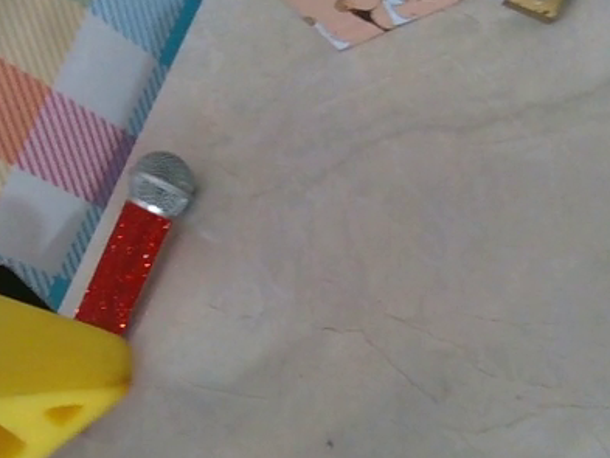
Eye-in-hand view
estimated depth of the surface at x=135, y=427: 41.8 cm
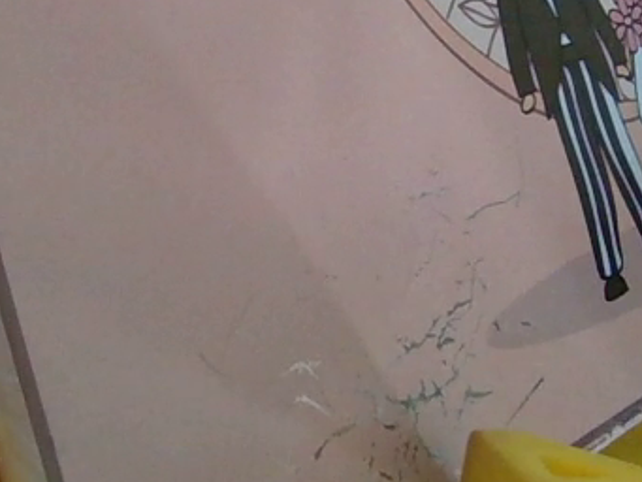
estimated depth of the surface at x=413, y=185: 10.3 cm
